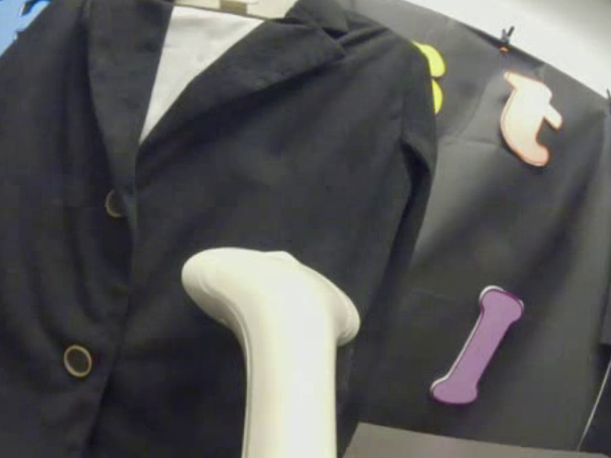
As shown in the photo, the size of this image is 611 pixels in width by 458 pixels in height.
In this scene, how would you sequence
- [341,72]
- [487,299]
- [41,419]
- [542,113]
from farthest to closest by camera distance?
[542,113]
[487,299]
[341,72]
[41,419]

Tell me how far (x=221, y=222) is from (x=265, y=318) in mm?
167

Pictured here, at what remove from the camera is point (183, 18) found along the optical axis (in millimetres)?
363

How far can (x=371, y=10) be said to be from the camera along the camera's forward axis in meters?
0.943

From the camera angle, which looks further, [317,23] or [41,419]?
[317,23]

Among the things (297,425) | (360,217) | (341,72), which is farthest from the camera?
(341,72)

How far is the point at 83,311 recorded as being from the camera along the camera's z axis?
26.8 cm

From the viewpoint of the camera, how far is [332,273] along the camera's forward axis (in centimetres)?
31.4

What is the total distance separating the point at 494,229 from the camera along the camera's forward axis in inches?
34.78

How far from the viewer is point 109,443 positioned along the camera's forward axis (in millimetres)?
248

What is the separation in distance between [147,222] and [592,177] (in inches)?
42.75

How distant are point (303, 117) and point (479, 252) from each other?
25.55 inches

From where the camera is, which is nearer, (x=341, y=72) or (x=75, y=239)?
(x=75, y=239)

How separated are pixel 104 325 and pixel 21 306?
0.217 feet

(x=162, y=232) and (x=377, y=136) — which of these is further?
(x=377, y=136)

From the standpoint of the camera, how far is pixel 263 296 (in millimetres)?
157

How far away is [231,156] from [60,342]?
19.2cm

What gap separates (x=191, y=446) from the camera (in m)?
0.259

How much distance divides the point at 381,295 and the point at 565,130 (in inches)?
37.43

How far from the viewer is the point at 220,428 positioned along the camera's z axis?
0.873ft

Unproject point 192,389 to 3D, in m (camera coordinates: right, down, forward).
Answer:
(-0.075, 0.119, 0.269)

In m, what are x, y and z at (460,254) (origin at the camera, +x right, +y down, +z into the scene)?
(0.309, 0.048, 0.859)

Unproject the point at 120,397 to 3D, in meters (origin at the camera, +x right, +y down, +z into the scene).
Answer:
(-0.124, 0.123, 0.257)
